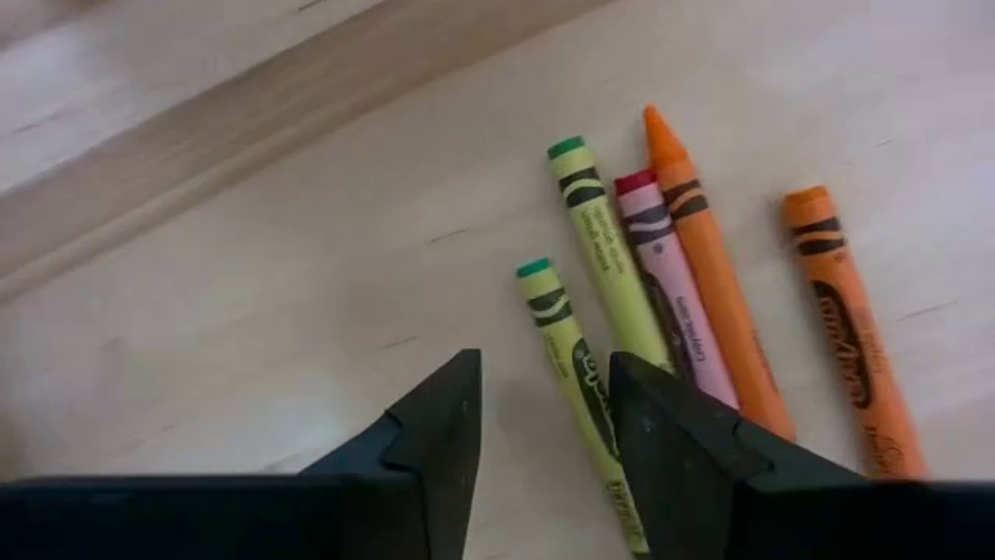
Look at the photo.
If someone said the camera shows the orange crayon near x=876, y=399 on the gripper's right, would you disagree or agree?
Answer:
agree
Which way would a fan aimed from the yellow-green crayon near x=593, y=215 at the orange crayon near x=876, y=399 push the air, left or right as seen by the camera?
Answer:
right
